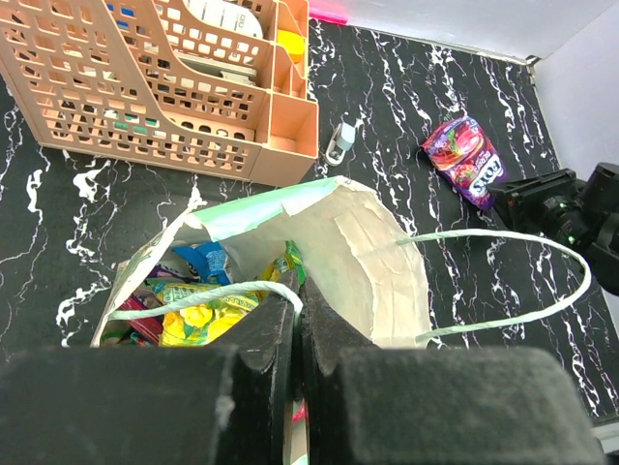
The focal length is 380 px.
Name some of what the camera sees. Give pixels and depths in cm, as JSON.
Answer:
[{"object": "paper bag", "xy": [377, 272], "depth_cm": 30.2}, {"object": "snacks", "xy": [204, 314], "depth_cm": 30.0}]

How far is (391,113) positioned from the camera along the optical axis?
649 millimetres

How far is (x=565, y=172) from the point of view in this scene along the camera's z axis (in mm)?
555

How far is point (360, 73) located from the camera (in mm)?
657

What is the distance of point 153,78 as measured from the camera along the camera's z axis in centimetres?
45.3

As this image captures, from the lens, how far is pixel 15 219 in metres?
0.410

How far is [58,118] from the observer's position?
398 millimetres

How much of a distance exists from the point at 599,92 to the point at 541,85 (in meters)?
0.129

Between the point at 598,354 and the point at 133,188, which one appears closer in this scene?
the point at 133,188

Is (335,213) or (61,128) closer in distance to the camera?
(335,213)

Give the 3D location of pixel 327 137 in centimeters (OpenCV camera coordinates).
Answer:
(3.9, -15.2, 58.7)

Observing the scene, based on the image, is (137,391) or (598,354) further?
(598,354)

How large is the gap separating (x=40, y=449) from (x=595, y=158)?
955 mm

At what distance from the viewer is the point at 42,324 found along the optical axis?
38.7cm

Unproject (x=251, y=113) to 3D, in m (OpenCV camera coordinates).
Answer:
(-0.068, -0.162, 0.507)

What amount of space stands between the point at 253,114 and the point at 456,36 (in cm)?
51.4

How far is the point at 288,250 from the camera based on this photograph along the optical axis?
35.4 cm

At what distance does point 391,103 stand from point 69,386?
693mm
